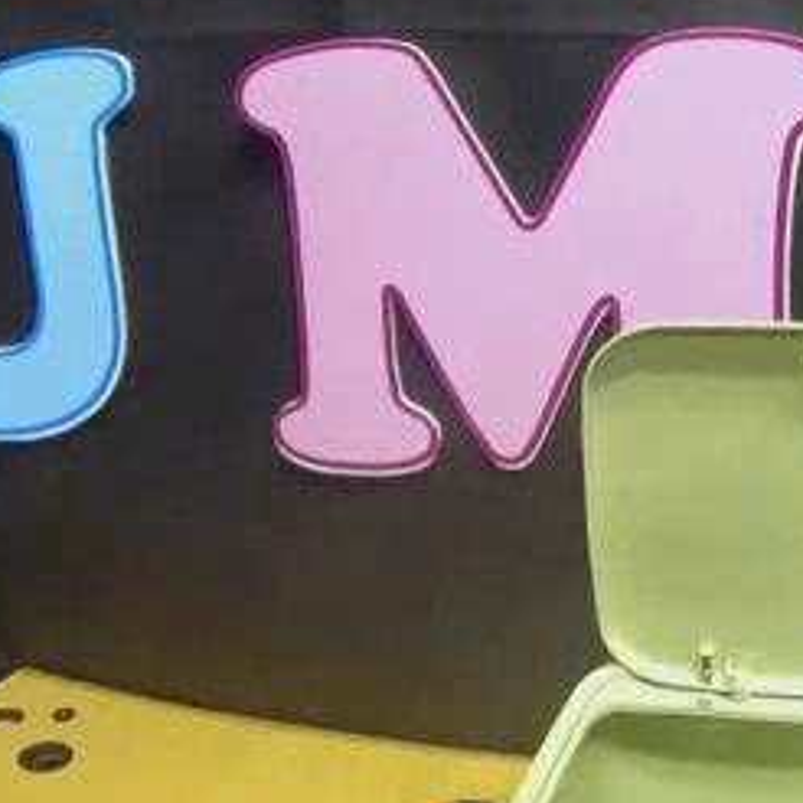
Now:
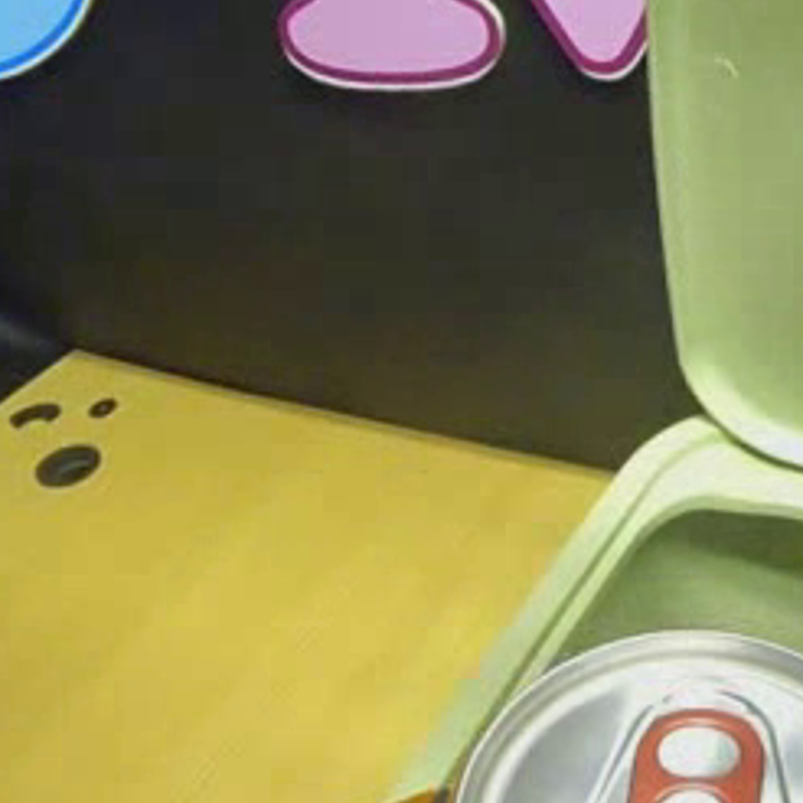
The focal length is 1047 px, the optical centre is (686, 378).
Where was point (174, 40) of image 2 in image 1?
[170, 420]
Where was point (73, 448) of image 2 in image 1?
[47, 744]
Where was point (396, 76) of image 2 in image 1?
[360, 465]
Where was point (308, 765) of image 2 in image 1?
out of view
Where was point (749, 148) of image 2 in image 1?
[633, 516]
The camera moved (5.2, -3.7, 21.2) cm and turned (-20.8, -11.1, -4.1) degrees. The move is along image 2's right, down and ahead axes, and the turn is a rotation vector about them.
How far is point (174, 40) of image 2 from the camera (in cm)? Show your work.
In image 1: (170, 420)
Lens distortion: too large to triangulate
Depth by eye ≈ 46.2 cm
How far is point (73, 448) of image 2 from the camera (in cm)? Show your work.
In image 1: (47, 744)
Lens distortion: too large to triangulate
Depth by eye ≈ 71.4 cm
